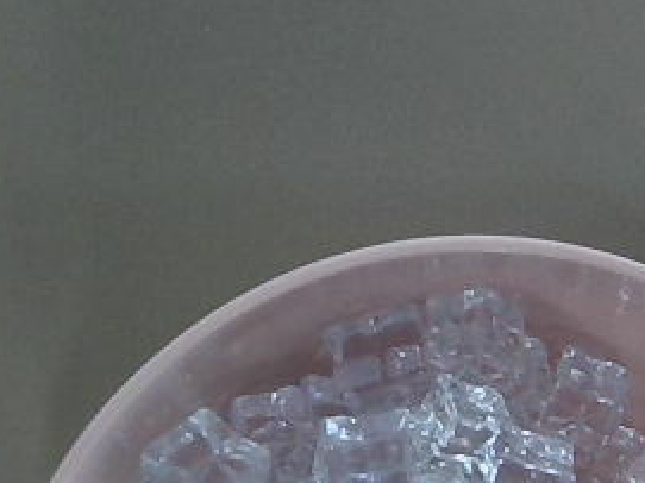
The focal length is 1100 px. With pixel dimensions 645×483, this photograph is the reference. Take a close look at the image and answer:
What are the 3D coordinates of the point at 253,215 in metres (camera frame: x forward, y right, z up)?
(0.329, -0.021, 0.008)

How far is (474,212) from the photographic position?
1.074 ft

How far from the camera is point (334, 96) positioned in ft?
1.084

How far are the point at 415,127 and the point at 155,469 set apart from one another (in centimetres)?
12.9

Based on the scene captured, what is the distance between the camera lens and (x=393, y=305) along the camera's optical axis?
0.260m

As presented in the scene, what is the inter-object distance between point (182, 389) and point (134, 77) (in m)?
0.123

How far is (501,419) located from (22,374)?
14.5 cm

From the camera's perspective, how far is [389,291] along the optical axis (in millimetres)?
248

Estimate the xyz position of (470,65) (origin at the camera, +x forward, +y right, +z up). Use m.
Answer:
(0.330, 0.044, 0.053)

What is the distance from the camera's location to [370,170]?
329 mm

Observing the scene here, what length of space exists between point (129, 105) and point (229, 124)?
31 mm

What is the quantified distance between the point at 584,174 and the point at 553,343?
0.238ft

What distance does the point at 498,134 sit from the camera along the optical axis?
1.076 feet

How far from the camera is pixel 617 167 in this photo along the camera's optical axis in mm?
326

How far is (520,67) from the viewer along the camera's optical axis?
0.329m

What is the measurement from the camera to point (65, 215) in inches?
13.04

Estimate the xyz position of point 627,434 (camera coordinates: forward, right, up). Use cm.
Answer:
(28.3, 7.9, -5.0)

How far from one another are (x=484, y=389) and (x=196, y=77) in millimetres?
131
